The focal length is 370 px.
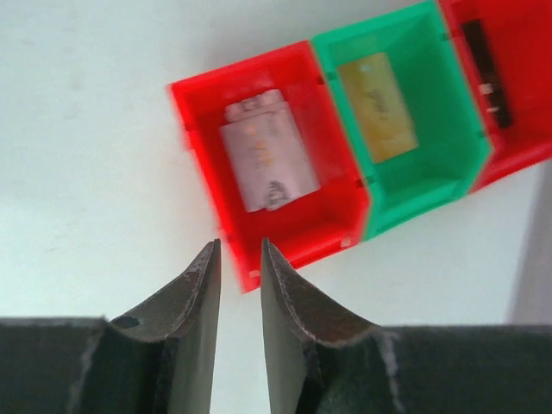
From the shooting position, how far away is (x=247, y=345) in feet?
1.177

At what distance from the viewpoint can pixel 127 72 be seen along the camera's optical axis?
1.103 ft

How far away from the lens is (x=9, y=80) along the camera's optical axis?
0.310 m

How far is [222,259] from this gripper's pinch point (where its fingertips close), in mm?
212

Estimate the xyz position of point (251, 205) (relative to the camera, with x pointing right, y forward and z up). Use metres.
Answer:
(-0.024, 0.355, 0.001)

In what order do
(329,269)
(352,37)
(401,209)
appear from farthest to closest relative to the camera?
(329,269), (401,209), (352,37)

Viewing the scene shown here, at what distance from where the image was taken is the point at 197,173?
35.0 centimetres

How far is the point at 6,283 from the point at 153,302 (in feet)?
1.007

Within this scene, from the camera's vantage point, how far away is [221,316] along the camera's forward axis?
0.353 meters

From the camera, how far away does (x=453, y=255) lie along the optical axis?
16.45 inches

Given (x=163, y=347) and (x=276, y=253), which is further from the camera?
(x=276, y=253)

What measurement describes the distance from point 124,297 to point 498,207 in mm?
408

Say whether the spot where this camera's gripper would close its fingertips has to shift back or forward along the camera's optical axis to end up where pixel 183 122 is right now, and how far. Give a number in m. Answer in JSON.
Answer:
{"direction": "forward", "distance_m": 0.123}

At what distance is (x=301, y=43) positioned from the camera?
0.975 ft

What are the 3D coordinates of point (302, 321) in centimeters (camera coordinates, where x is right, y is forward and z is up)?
(0.5, 7.5, -2.3)

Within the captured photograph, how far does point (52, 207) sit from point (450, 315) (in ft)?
1.368

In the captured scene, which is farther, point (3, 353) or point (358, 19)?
point (358, 19)

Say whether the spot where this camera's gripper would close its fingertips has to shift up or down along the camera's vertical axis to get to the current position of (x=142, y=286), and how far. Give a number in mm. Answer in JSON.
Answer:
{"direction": "down", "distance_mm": 57}

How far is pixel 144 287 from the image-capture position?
0.335 meters

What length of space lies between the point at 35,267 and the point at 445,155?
0.395m

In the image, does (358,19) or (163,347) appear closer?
(163,347)

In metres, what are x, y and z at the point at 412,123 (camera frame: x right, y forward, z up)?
(0.141, 0.399, 0.086)

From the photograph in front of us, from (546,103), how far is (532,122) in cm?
2.2

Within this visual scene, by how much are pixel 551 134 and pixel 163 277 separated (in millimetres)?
407

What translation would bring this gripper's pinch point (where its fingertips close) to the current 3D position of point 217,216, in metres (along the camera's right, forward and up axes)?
(-0.029, 0.127, 0.010)

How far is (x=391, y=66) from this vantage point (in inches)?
15.57

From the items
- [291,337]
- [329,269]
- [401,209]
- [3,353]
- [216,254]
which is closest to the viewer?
[3,353]
